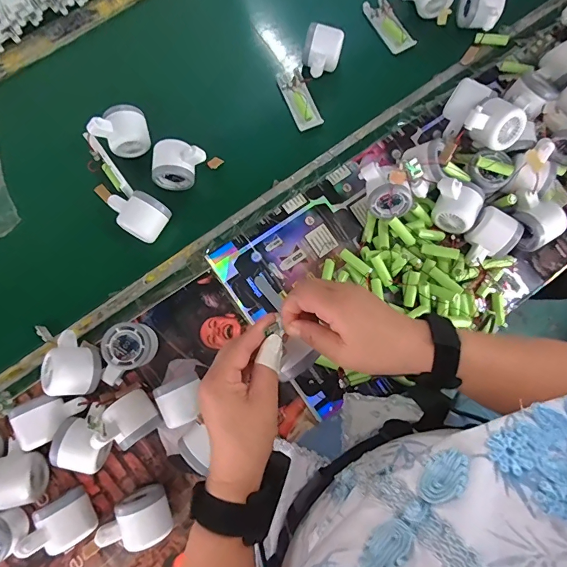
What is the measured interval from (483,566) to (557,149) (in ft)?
1.942

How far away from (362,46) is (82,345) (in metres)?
0.616

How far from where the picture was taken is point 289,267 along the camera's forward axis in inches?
22.64

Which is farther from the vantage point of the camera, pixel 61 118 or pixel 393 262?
pixel 61 118

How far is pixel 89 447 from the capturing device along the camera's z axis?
476 millimetres

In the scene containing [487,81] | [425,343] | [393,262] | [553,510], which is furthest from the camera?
[487,81]

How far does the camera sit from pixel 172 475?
0.526 metres

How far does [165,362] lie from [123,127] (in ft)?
1.104

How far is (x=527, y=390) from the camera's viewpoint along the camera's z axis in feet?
1.073

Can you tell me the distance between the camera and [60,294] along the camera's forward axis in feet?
1.846

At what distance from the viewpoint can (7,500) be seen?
469 mm

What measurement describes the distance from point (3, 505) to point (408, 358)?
1.624 ft

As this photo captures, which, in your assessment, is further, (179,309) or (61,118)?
(61,118)

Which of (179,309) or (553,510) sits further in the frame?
(179,309)

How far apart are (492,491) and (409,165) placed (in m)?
0.426

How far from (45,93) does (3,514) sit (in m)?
0.605

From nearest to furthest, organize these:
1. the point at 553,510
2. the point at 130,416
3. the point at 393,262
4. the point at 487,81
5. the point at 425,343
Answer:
the point at 553,510, the point at 425,343, the point at 130,416, the point at 393,262, the point at 487,81

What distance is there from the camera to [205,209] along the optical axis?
608 millimetres

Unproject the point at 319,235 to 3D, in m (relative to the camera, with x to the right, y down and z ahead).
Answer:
(0.052, -0.070, 0.583)

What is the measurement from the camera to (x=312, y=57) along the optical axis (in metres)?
0.602

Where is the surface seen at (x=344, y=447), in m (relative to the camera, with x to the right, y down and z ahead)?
(0.060, 0.161, 0.397)

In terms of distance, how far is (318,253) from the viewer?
1.905ft

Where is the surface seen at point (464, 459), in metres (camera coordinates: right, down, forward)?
(0.091, 0.088, 0.202)
